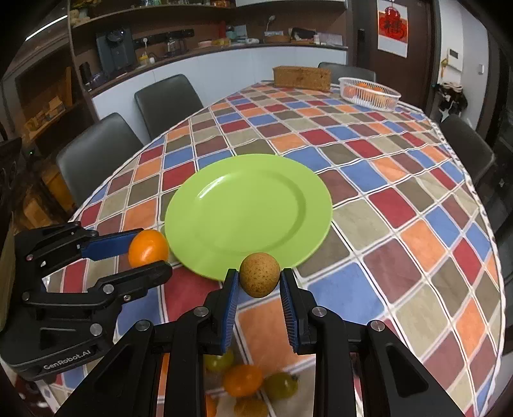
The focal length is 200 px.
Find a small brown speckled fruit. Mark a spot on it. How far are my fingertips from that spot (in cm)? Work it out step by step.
Where the fingertips would meet: pixel (261, 275), depth ≈ 12.9 cm
Small brown speckled fruit: pixel (260, 274), depth ≈ 11.2 cm
Ahead = object depth − fingertip depth = 11.2 − 12.9 = -1.7 cm
Right of the fingertips ≈ -0.1 cm
Down from the fingertips ≈ -0.5 cm
Total distance = √(ahead² + right² + down²) = √((-1.7)² + (-0.1)² + (-0.5)²) = 1.8 cm
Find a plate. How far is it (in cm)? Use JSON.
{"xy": [250, 205], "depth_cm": 26.6}
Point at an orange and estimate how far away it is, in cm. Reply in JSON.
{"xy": [148, 247], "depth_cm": 12.1}
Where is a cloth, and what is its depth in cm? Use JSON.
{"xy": [385, 180], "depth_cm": 28.9}
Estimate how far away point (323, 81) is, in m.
0.652
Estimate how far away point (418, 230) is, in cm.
21.8
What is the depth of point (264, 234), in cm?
23.4
